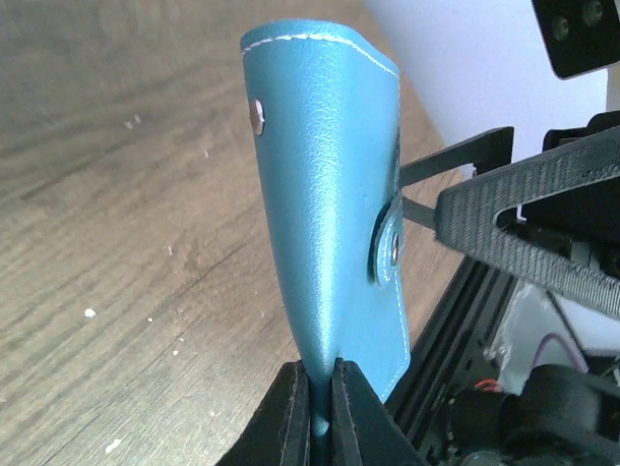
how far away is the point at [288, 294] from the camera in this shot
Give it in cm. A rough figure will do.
Around 9 cm.
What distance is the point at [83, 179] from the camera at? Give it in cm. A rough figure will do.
I'd say 25 cm.
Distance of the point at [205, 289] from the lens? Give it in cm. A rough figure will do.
Roughly 29 cm.
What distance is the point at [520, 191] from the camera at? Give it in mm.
Close to 108 mm.
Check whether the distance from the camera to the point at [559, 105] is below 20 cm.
no
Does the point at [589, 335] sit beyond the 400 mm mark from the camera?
yes
